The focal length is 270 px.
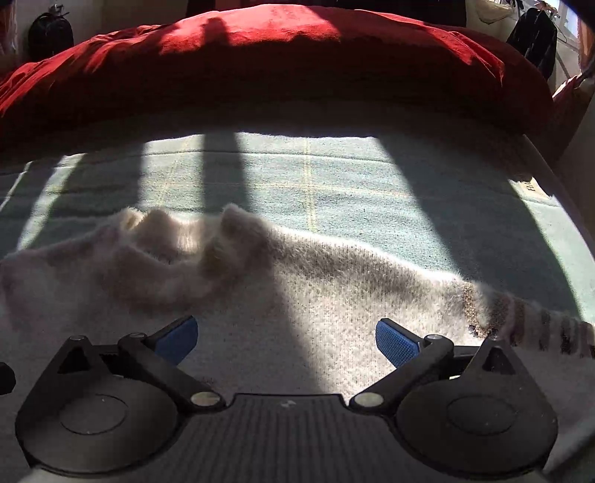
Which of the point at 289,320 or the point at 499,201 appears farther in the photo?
the point at 499,201

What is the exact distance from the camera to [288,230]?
0.725ft

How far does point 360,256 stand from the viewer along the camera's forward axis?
8.28 inches

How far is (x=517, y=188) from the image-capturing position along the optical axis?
1.068 ft

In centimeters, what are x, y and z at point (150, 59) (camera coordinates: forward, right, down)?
(35.2, -24.2, -34.6)

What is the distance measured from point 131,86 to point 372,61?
428 mm

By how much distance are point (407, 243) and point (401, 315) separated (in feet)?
0.270

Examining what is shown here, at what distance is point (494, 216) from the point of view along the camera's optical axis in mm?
276

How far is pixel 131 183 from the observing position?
0.289 m

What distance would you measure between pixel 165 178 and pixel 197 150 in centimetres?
5.9

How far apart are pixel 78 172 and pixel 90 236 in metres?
0.188

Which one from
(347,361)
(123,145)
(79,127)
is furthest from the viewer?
(79,127)

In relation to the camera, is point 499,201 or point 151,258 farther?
point 499,201

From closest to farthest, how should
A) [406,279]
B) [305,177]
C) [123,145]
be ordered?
1. [406,279]
2. [305,177]
3. [123,145]

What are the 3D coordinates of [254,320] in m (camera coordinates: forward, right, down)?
(0.185, -0.023, 0.044)

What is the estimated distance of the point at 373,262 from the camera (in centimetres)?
20.7

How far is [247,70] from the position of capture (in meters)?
0.380

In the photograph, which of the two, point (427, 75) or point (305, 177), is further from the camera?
point (427, 75)

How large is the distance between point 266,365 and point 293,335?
0.027 m

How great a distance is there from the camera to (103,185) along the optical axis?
291 millimetres

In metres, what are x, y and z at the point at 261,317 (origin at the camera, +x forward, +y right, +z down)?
(0.187, -0.018, 0.042)

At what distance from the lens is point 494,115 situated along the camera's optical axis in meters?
0.422

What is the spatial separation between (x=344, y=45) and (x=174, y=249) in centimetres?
40.9
